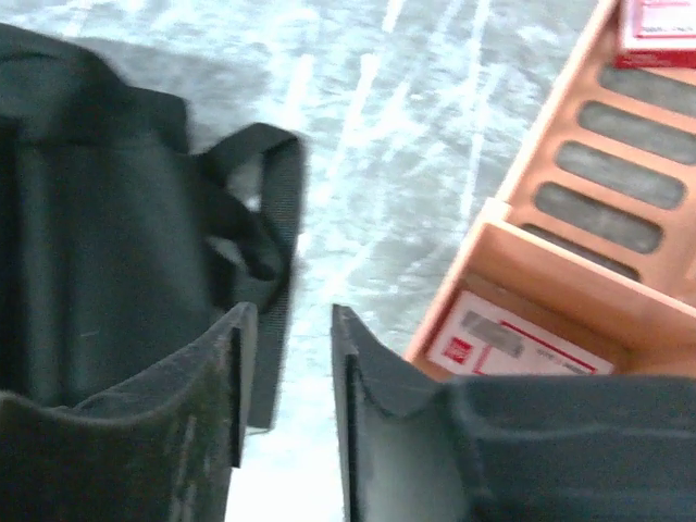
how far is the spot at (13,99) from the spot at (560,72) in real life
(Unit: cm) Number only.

26.5

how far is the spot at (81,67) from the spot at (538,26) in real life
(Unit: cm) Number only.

23.3

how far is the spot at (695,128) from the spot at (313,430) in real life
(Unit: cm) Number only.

23.5

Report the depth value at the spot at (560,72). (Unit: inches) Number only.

10.0

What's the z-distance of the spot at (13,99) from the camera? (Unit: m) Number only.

0.192

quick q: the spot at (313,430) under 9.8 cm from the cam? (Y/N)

N

